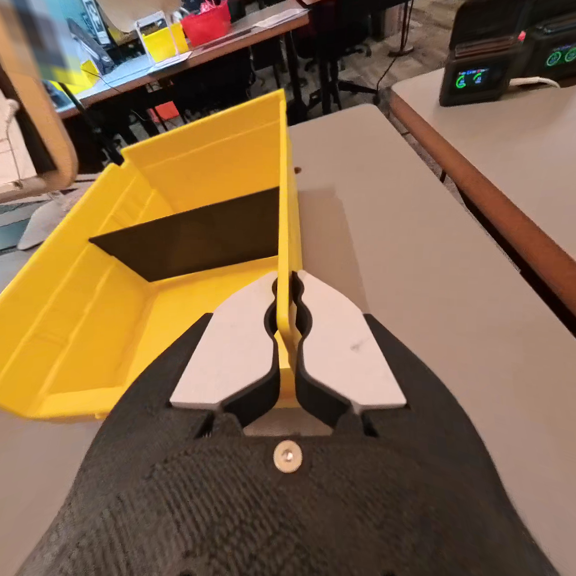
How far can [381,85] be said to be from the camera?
7.138 feet

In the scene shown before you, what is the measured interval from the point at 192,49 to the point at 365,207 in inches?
63.12

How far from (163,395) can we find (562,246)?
0.277m

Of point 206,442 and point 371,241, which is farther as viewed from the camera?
point 371,241

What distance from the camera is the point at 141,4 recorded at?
1.056 m

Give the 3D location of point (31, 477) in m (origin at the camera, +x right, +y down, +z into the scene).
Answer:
(-0.208, 0.153, 0.196)

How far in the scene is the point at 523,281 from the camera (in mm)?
190

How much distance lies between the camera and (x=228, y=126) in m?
0.275

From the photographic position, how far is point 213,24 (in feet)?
3.989

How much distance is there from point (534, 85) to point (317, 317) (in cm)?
47.4

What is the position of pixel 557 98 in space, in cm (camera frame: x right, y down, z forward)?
(32.3, -22.7, 28.9)

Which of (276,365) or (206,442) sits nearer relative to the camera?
(206,442)

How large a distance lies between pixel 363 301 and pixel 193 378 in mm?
173

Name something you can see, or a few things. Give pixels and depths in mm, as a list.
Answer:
- beige table (389, 249): 241 mm
- black divider (193, 237): 238 mm
- yellow bin (93, 311): 221 mm

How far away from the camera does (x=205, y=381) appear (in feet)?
0.226

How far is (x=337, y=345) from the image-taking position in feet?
0.267

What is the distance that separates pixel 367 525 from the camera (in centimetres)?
4.1

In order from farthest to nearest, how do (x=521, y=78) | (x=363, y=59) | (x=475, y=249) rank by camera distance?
1. (x=363, y=59)
2. (x=521, y=78)
3. (x=475, y=249)
